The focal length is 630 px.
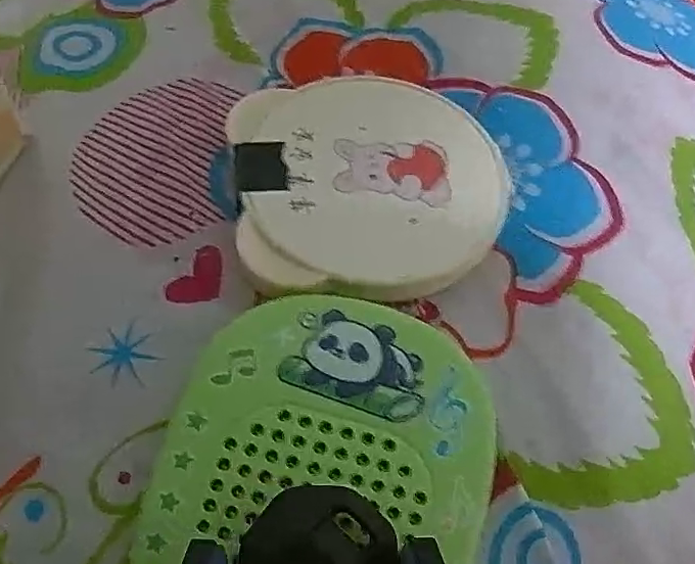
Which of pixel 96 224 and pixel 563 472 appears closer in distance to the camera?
pixel 563 472

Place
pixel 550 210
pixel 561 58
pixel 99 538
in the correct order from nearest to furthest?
pixel 99 538, pixel 550 210, pixel 561 58

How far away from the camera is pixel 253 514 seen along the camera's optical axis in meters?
0.125

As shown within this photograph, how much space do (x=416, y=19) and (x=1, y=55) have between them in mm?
153

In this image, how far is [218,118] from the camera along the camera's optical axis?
7.35 inches

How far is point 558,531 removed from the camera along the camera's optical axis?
133 millimetres

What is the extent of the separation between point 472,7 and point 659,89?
0.251 ft

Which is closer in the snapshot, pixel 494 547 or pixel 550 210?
pixel 494 547

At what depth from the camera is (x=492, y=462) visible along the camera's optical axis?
133mm

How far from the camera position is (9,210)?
0.167 meters

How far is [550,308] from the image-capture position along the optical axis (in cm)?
16.2

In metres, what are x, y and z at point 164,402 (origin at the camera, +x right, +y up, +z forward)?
(-0.044, -0.028, 0.143)

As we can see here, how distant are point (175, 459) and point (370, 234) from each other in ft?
0.238

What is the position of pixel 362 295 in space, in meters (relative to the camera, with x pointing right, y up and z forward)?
(0.004, -0.003, 0.156)

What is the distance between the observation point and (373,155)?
17.2 cm

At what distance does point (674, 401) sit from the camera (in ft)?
0.497

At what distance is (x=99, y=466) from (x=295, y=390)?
50 millimetres

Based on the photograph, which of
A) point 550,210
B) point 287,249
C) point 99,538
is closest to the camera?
point 99,538

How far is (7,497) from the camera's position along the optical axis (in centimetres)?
12.8

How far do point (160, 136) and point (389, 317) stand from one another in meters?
0.091

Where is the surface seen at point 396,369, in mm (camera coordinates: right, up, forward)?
(11, -20, 142)

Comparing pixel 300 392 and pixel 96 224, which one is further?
pixel 96 224

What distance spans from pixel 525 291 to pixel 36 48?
189mm
